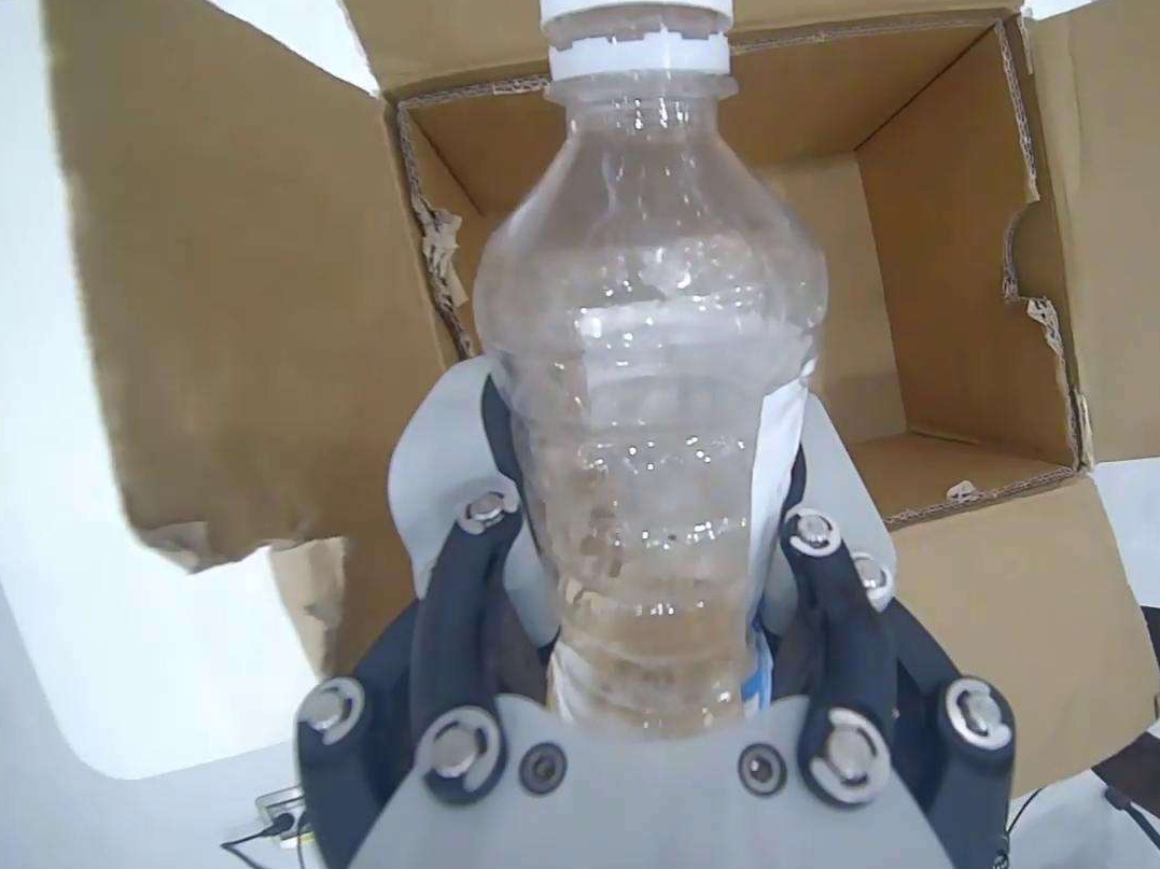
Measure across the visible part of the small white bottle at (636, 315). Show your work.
Physical size ≈ 6.1 cm
Edge pixels: (476, 285), (815, 349)
Apparent size = √((815 − 476)² + (349 − 285)²) = 345 px
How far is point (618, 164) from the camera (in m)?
0.082
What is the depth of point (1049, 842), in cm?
116.3
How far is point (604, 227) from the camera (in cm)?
8.0
